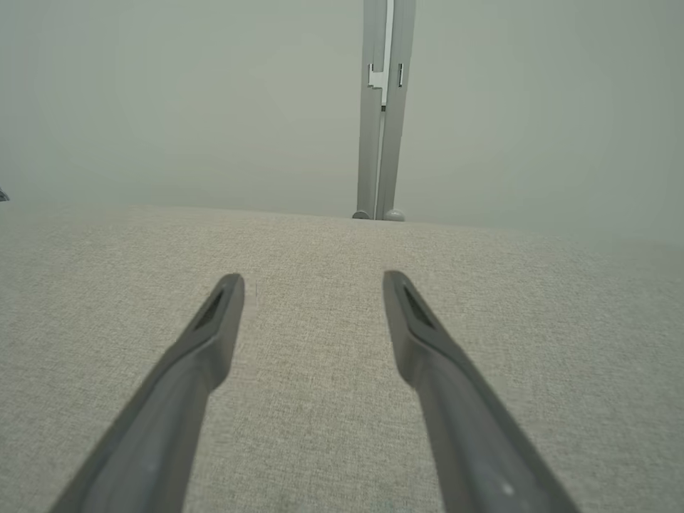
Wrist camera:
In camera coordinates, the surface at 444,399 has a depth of 7.3 cm.
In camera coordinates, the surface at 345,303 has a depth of 27.7 cm.
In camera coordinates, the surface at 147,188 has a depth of 76.8 cm.
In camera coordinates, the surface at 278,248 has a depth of 34.9 cm.
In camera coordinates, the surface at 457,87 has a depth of 59.8 cm.
